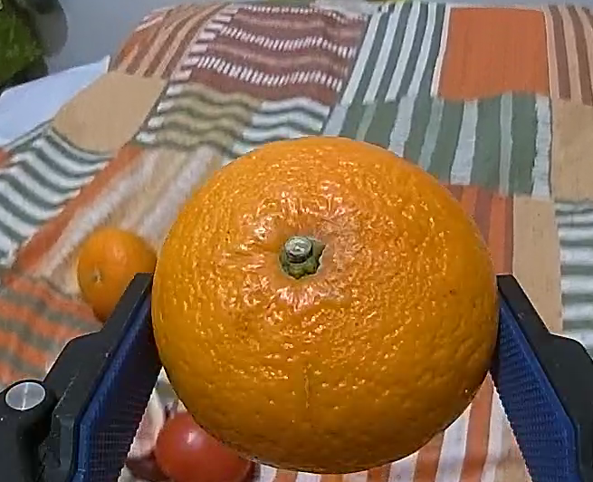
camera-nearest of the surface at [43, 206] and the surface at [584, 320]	the surface at [584, 320]
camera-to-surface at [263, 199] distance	0.09 m
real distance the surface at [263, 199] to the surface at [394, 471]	0.23 m
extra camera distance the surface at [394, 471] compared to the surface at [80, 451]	0.20 m
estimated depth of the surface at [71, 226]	0.44 m
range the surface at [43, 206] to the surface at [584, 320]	0.45 m
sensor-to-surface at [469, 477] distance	0.26 m
